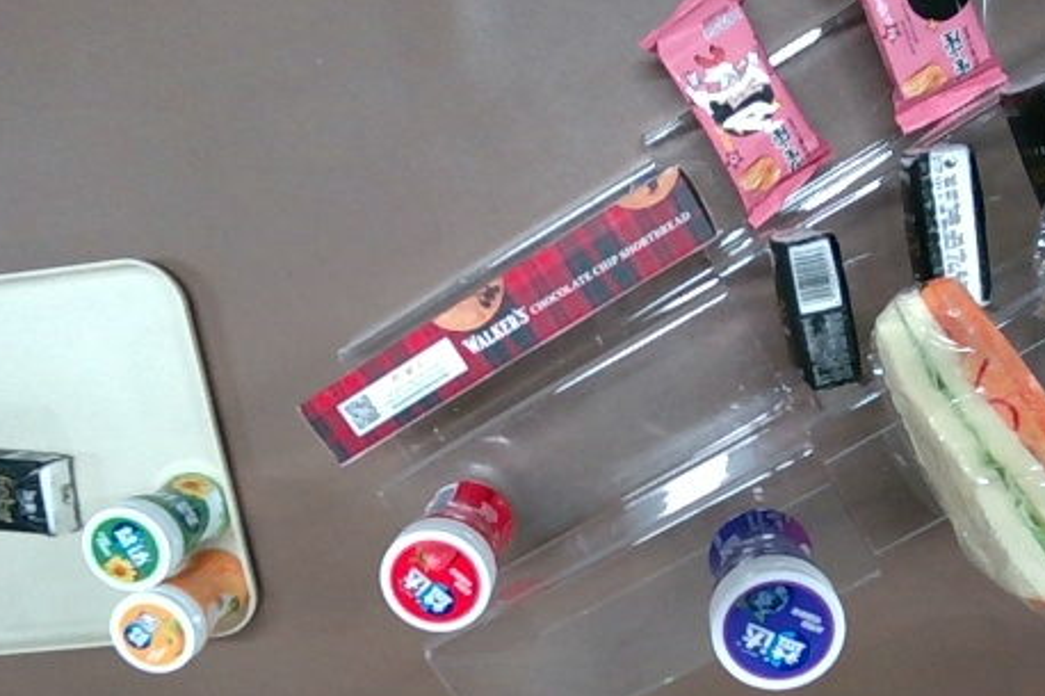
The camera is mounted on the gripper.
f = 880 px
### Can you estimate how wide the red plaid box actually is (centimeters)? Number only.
3.9

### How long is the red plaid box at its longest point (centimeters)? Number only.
23.7

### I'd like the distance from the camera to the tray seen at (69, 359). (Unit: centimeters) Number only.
58.4

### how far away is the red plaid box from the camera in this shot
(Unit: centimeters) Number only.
44.0

